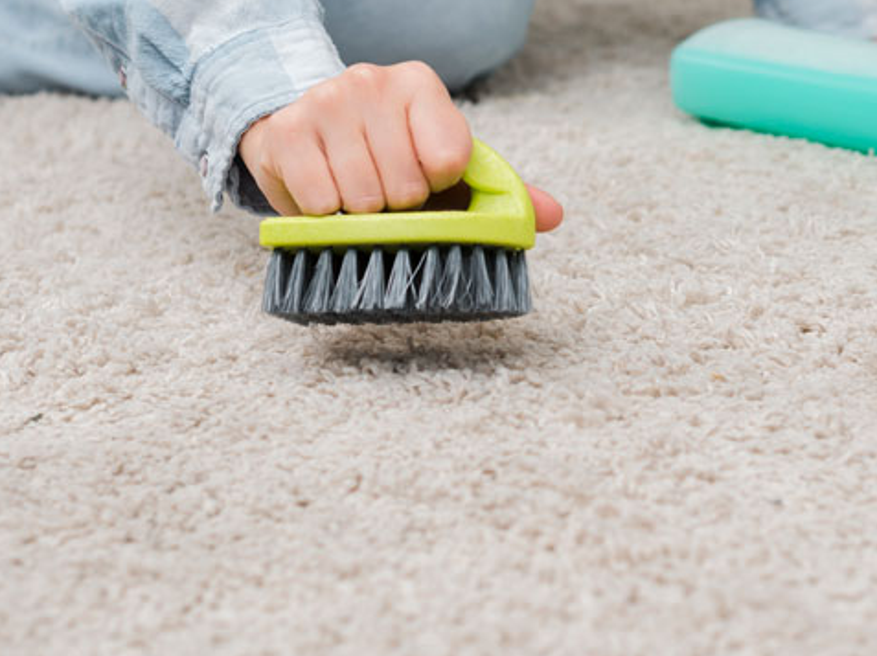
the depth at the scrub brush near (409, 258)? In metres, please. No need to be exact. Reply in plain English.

Roughly 1.2 m.

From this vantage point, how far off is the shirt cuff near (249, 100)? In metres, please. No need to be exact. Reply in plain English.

Somewhere near 1.3 m.

